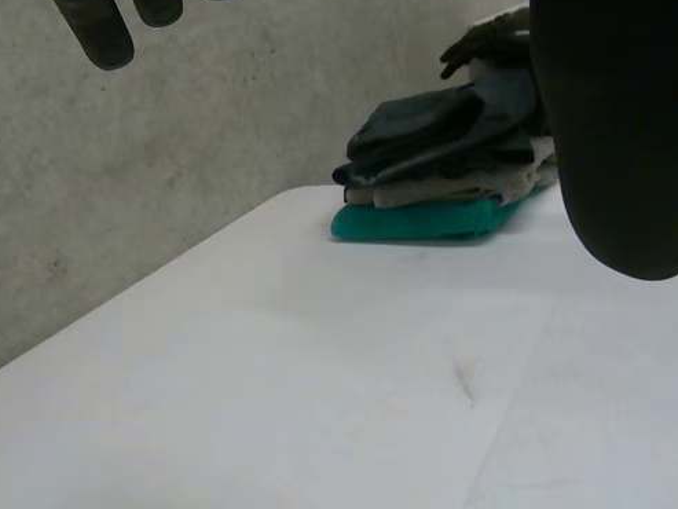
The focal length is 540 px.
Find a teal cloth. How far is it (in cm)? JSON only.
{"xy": [424, 220], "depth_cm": 59.7}
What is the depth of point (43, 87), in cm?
65.6
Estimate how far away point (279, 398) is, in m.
0.424
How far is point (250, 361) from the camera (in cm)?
48.3
